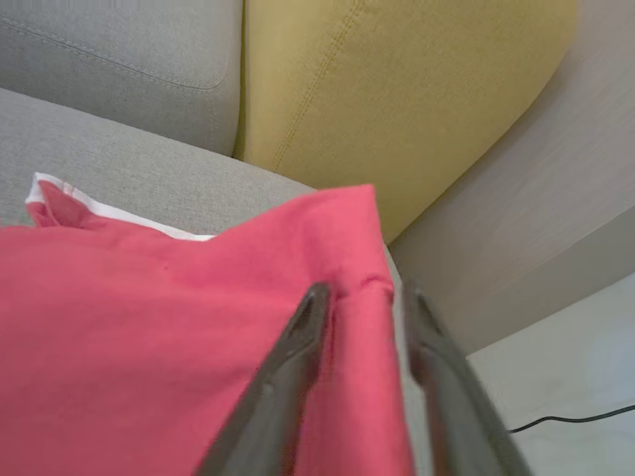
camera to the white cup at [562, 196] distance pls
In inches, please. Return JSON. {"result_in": null}
Find the garment. Give the pixel, then the depth in inches. Return JSON. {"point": [101, 330], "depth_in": 5.9}
